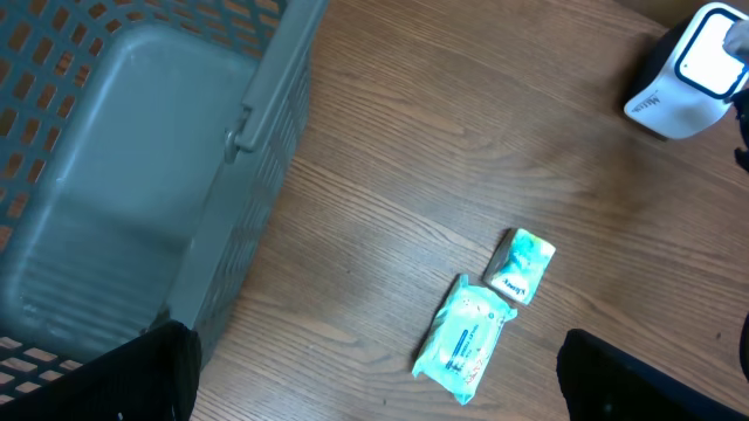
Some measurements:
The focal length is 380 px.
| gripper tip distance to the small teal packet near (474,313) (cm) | 36 |
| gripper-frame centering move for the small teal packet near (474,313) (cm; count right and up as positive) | (11, -22) |
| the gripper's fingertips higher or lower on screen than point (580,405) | higher |
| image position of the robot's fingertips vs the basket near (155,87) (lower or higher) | lower |
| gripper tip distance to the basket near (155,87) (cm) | 45 |
